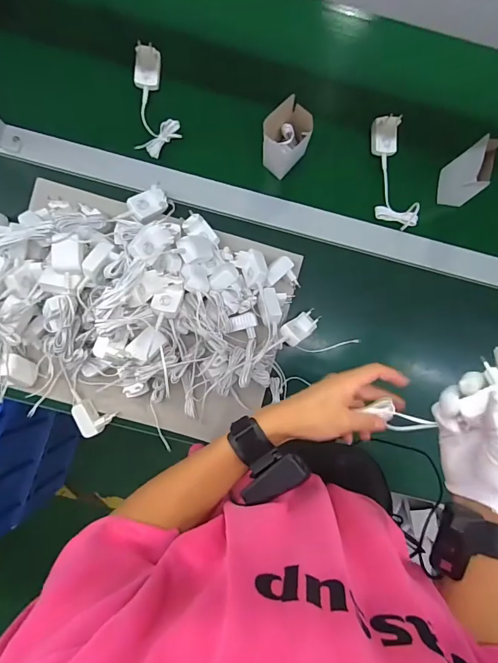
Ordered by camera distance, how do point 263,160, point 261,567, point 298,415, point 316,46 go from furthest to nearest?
point 316,46 > point 263,160 > point 298,415 > point 261,567

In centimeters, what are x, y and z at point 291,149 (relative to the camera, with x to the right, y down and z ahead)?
(7.1, -30.4, 66.7)

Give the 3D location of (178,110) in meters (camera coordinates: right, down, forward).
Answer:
(-0.119, -0.377, 0.687)

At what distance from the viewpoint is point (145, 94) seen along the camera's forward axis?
711 millimetres

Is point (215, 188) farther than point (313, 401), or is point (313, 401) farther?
point (215, 188)

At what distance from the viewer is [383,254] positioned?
2.358 ft

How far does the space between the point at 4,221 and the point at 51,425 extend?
2.289 feet

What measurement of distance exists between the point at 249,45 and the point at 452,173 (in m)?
0.52

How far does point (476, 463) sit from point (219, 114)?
0.63 metres

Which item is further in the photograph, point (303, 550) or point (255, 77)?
point (255, 77)

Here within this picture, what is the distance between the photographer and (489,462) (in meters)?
0.38

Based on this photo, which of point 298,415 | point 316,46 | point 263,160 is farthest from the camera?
point 316,46

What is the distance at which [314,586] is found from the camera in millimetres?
280

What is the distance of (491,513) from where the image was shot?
391mm

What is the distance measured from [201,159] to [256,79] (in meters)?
0.34

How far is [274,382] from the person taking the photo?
0.69 m

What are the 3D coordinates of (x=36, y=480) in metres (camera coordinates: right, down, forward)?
(-0.634, 0.448, 1.207)

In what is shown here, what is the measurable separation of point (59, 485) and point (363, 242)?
4.519 feet

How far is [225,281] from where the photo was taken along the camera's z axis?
2.062 feet

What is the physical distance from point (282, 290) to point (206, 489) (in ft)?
1.28

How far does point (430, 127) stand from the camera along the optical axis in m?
0.77

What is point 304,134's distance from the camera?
0.64 m

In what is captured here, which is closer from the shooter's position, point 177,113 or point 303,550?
point 303,550
